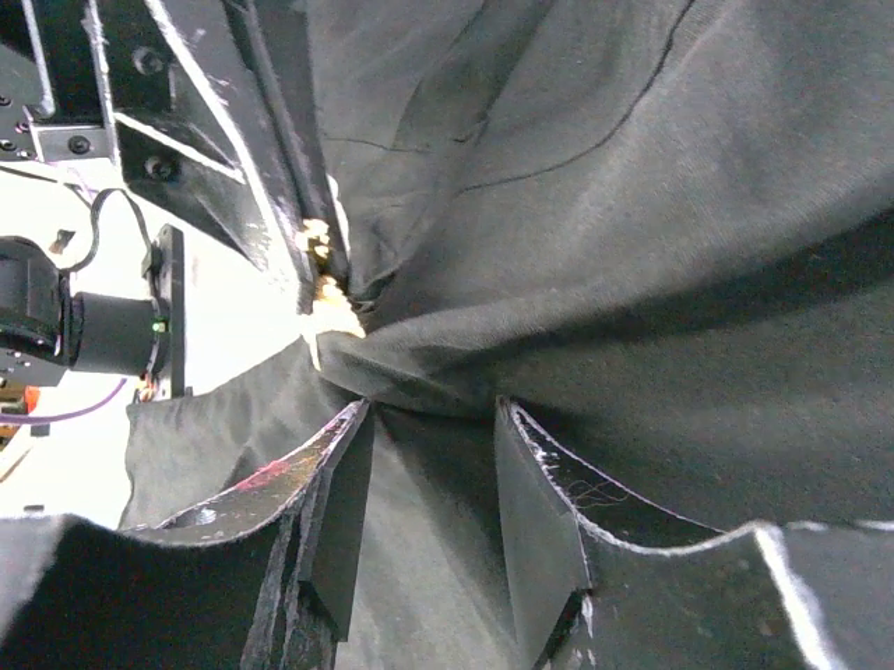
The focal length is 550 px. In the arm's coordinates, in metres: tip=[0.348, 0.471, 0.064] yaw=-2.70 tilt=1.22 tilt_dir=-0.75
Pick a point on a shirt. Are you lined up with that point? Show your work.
Shirt: pixel (421, 374)
Where the gripper would land if it went straight down: (515, 419)
Offset right in the picture ≈ -0.023 m
Offset up in the picture ≈ 0.014 m
Picture right, in the arm's axes = (cos(yaw), sin(yaw)) = (cos(-2.70), sin(-2.70)) = (-0.904, -0.427)
Picture up, in the arm's axes = (-sin(yaw), cos(yaw)) = (0.427, -0.904)
Move = offset right × picture right + offset up × picture up = -0.023 × (-0.904, -0.427) + 0.014 × (0.427, -0.904) = (0.027, -0.003) m
New position = tip + move = (0.348, 0.471) + (0.027, -0.003) = (0.375, 0.468) m
Length of the move = √(0.027² + (-0.003)²) = 0.027 m
Lined up (within 0.02 m)? 0.027 ≥ 0.02, so no
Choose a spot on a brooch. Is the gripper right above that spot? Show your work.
Brooch: pixel (324, 286)
Where the gripper would land if it went straight down: (515, 419)
Offset right in the picture ≈ -0.008 m
Offset up in the picture ≈ 0.032 m
Picture right, in the arm's axes = (cos(yaw), sin(yaw)) = (cos(-2.70), sin(-2.70)) = (-0.904, -0.427)
Picture up, in the arm's axes = (-sin(yaw), cos(yaw)) = (0.427, -0.904)
Move = offset right × picture right + offset up × picture up = -0.008 × (-0.904, -0.427) + 0.032 × (0.427, -0.904) = (0.021, -0.026) m
New position = tip + move = (0.348, 0.471) + (0.021, -0.026) = (0.369, 0.445) m
Length of the move = √(0.021² + (-0.026)²) = 0.033 m
Lined up (within 0.02 m)? 0.033 ≥ 0.02, so no
